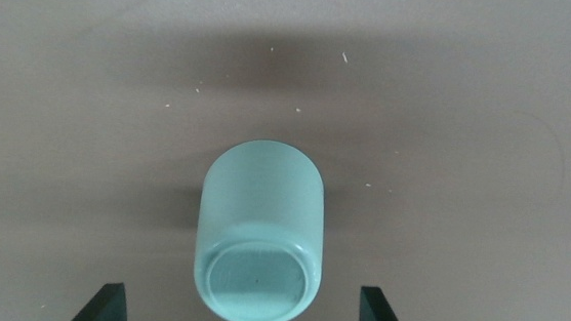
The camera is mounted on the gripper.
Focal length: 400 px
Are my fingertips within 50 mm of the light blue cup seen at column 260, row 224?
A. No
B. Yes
B. Yes
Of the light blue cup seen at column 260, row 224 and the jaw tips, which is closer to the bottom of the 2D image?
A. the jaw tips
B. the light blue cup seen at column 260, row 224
A. the jaw tips
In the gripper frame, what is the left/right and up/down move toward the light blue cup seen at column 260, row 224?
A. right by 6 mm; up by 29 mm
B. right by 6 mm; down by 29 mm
A. right by 6 mm; up by 29 mm
